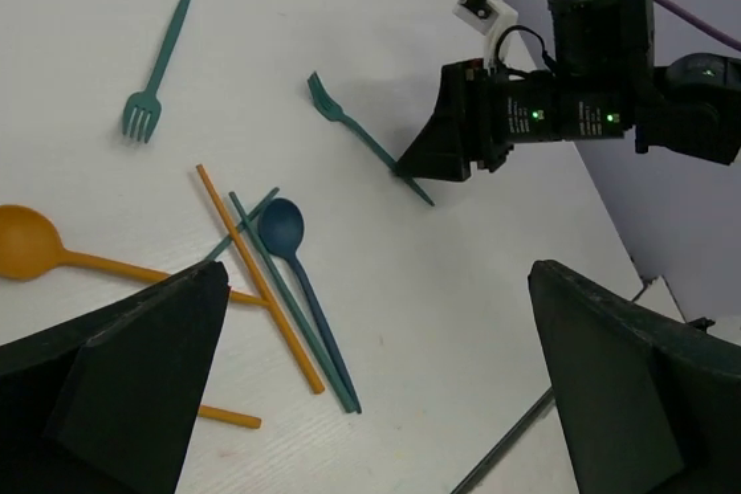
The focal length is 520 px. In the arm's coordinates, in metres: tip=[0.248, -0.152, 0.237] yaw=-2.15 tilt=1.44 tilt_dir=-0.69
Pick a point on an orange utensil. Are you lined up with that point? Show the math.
Orange utensil: at (15, 241)
Where the gripper would land if it went straight down: (150, 390)
Error right in the image ≈ -0.089 m
Error up in the image ≈ 0.066 m
Image right, in the arm's axes = (cos(yaw), sin(yaw)) = (cos(-2.15), sin(-2.15)) = (-0.547, -0.837)
Image up, in the arm's axes = (-sin(yaw), cos(yaw)) = (0.837, -0.547)
Move = error right · image right + error up · image up = -0.089 · (-0.547, -0.837) + 0.066 · (0.837, -0.547) = (0.104, 0.038) m
Goal = tip + move = (0.248, -0.152) + (0.104, 0.038) = (0.352, -0.114) m
Length of the move = √(0.104² + 0.038²) = 0.111 m
Lined up (within 0.02 m)? 0.111 ≥ 0.02, so no
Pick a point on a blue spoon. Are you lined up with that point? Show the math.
Blue spoon: at (280, 221)
Where the gripper would land if it went straight down: (150, 390)
Error right in the image ≈ 0.065 m
Error up in the image ≈ 0.130 m
Image right, in the arm's axes = (cos(yaw), sin(yaw)) = (cos(-2.15), sin(-2.15)) = (-0.547, -0.837)
Image up, in the arm's axes = (-sin(yaw), cos(yaw)) = (0.837, -0.547)
Move = error right · image right + error up · image up = 0.065 · (-0.547, -0.837) + 0.130 · (0.837, -0.547) = (0.073, -0.126) m
Goal = tip + move = (0.248, -0.152) + (0.073, -0.126) = (0.321, -0.278) m
Length of the move = √(0.073² + (-0.126)²) = 0.146 m
Lined up (within 0.02 m)? 0.146 ≥ 0.02, so no
